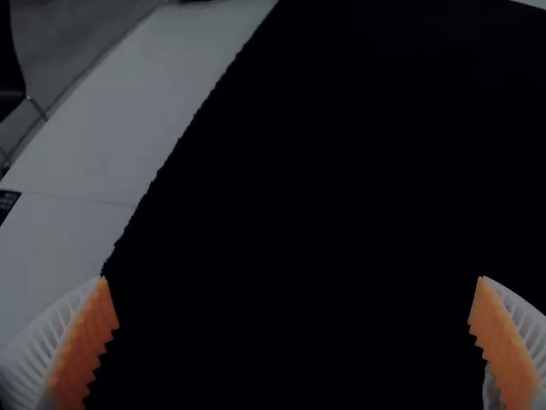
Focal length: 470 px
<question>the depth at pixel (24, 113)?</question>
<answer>1905 mm</answer>
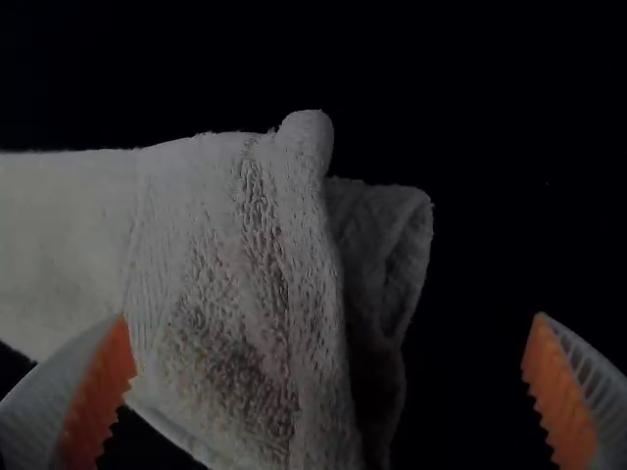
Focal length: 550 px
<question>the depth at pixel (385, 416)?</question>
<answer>132 mm</answer>
